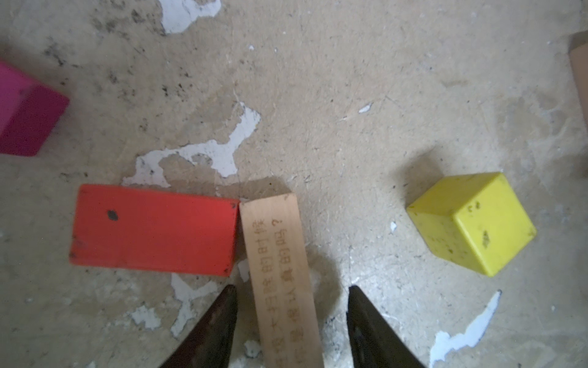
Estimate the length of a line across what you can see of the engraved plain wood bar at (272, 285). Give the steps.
True span ≈ 2.5 cm
Endpoints: (252, 289), (311, 279)
Apparent span = √((311 − 252)² + (289 − 279)²) = 60 px
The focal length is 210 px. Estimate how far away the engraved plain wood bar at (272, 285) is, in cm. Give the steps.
Distance from the camera = focal length × true span / apparent span = 210 × 2.5 / 60 = 8.8 cm
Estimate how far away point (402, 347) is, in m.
0.062
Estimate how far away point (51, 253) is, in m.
0.090
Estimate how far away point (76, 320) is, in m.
0.090
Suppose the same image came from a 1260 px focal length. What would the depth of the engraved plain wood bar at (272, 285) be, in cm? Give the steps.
Distance from the camera = focal length × true span / apparent span = 1260 × 2.5 / 60 = 52.5 cm
